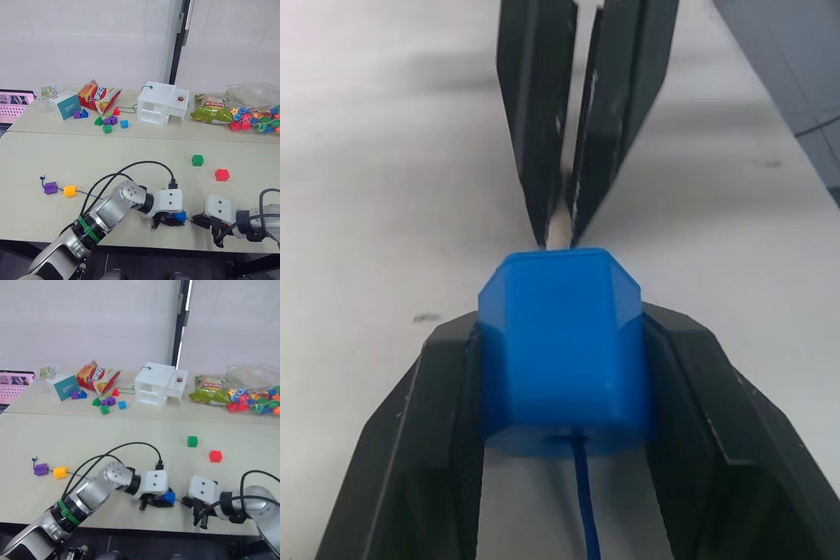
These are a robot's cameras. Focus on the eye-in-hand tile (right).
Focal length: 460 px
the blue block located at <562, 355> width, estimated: 0.028 meters.
